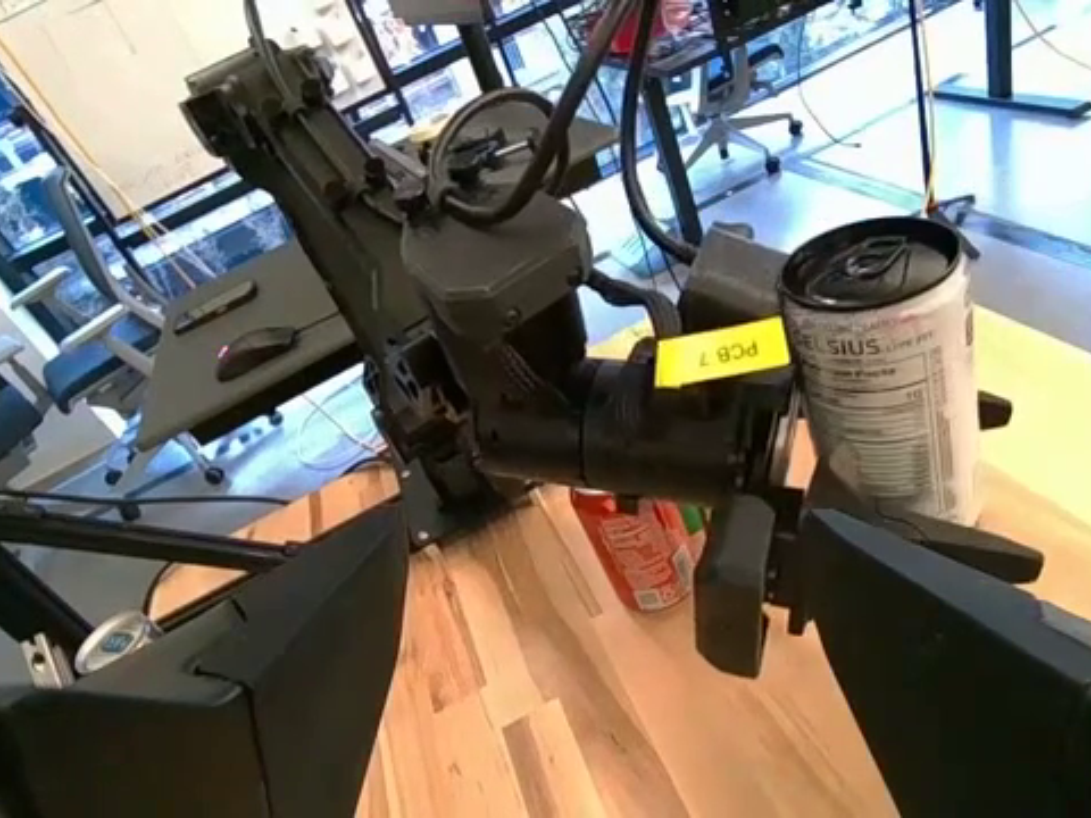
**Width of the tall can at (x=873, y=280) greater than 7 cm? (Y/N)**
N

**How far from the camera would you say the red can at (x=642, y=541) is? Reply in plain English.**
From the viewpoint of this photo, the red can at (x=642, y=541) is 49.1 cm away.

**How long is the tall can at (x=873, y=280), measured along its longest visible side? Reply in plain English.**
In real life, the tall can at (x=873, y=280) is about 9.1 cm long.

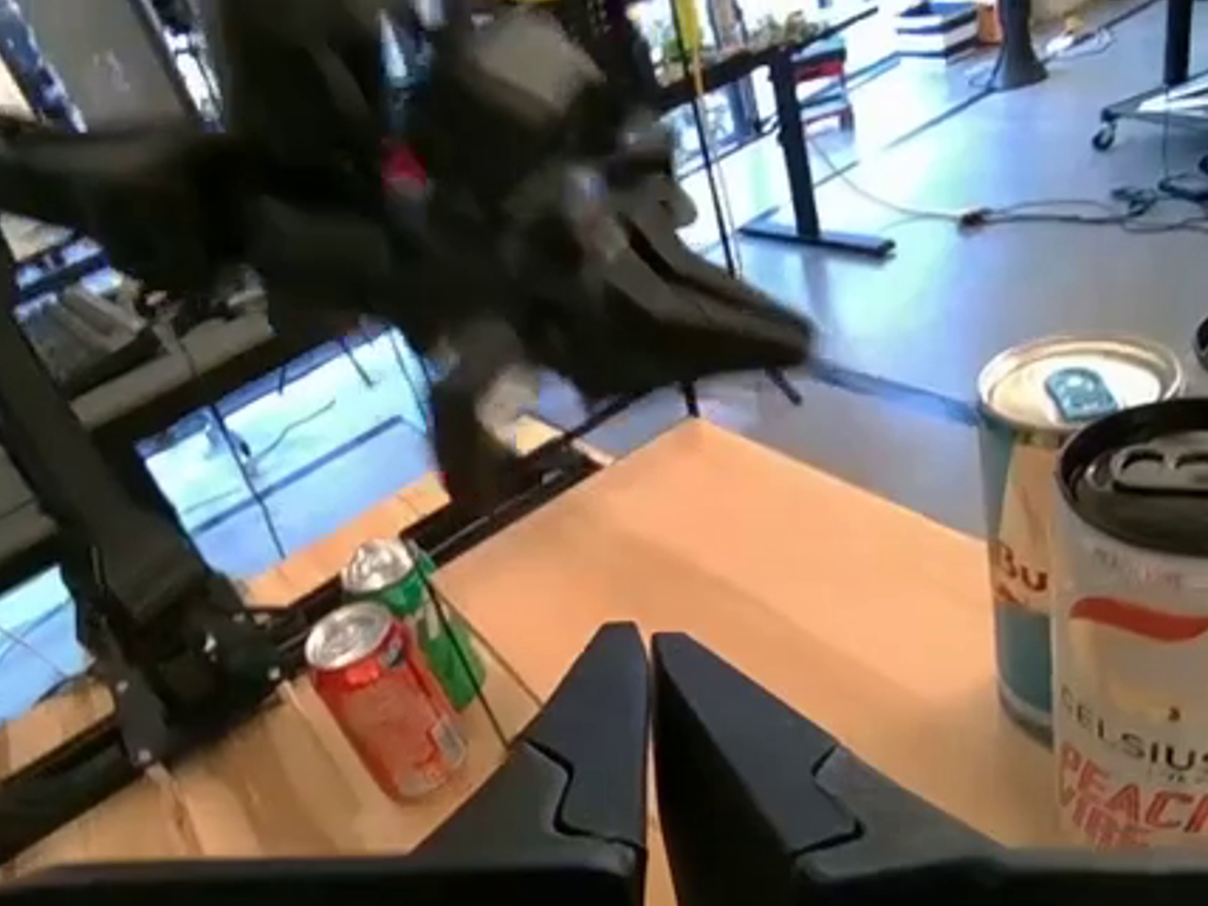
**Width of the red can at (x=371, y=673) greater than 8 cm? (Y/N)**
N

**How far from the camera would you say the red can at (x=371, y=673) is? Reply in plain English.**
From the viewpoint of this photo, the red can at (x=371, y=673) is 52.8 cm away.

**How long is the red can at (x=371, y=673), measured along its longest visible side? Reply in plain English.**
In real life, the red can at (x=371, y=673) is about 13.0 cm long.

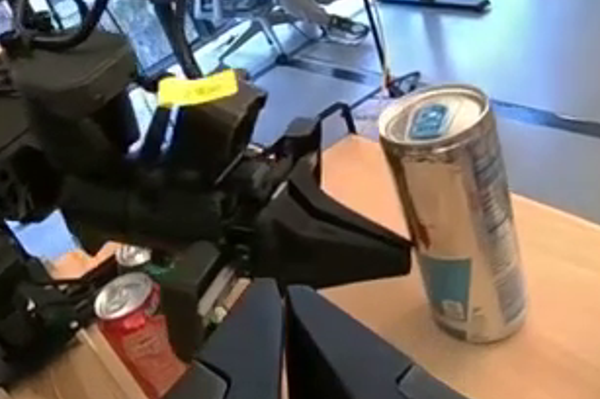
**Width of the can at (x=438, y=126) greater than 3 cm? (Y/N)**
Y

**How far from the camera would you say the can at (x=438, y=126) is? Reply in plain English.**
From the viewpoint of this photo, the can at (x=438, y=126) is 28.9 cm away.

**How long is the can at (x=438, y=126), measured along its longest visible side? Reply in plain English.**
In real life, the can at (x=438, y=126) is about 14.0 cm long.

